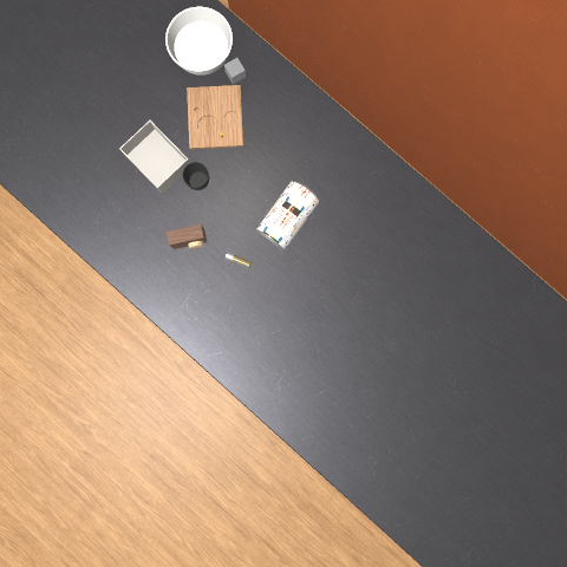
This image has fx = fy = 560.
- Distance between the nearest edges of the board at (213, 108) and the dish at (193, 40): 1 inch
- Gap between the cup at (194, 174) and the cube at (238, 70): 7 inches
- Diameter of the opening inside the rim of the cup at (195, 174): 2 inches
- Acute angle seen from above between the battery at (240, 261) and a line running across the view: 23°
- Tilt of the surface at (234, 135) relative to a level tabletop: 0°
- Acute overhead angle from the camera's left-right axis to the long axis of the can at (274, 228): 54°
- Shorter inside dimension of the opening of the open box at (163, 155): 3 inches
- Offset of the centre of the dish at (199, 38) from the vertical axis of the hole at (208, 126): 6 inches
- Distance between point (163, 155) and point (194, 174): 3 inches
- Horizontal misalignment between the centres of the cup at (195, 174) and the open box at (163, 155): 4 inches
